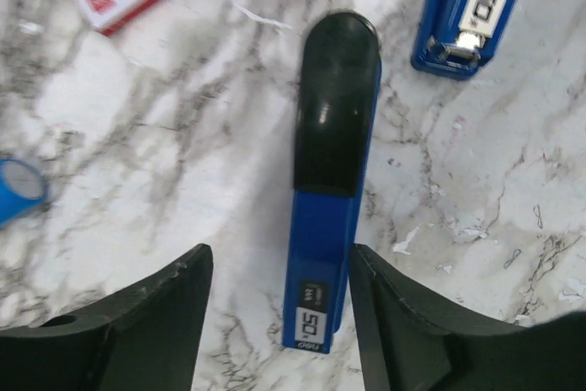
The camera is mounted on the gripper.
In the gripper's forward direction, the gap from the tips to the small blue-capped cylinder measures 3.8 cm.
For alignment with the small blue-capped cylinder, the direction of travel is left.
